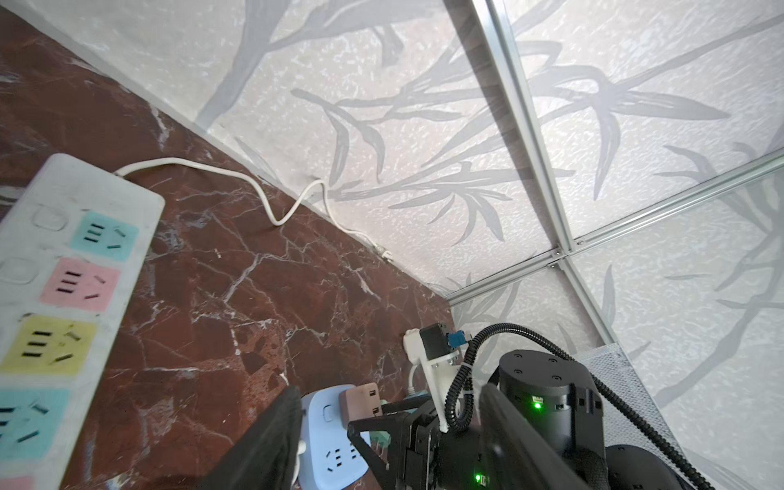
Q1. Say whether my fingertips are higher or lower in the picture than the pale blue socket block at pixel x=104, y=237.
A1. The fingertips are lower in the picture.

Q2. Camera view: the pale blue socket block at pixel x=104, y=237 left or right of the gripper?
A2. The pale blue socket block at pixel x=104, y=237? left.

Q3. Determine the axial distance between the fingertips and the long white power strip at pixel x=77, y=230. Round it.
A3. Estimated 6 inches.

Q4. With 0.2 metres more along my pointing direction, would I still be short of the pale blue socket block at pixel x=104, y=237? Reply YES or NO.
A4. NO

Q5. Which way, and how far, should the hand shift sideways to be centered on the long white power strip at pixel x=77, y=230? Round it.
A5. Best guess: 10 inches left.

